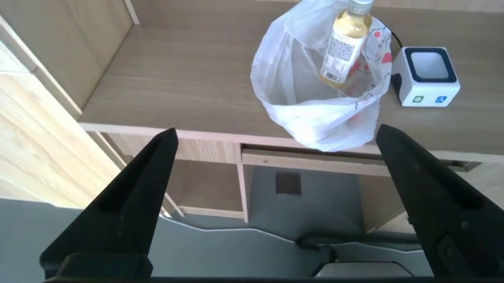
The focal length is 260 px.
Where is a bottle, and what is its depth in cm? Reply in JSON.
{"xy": [354, 20], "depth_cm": 43.6}
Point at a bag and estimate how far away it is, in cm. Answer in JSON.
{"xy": [326, 115], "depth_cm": 42.1}
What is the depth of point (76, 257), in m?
0.066
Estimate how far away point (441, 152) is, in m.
0.470
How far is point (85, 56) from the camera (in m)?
0.514
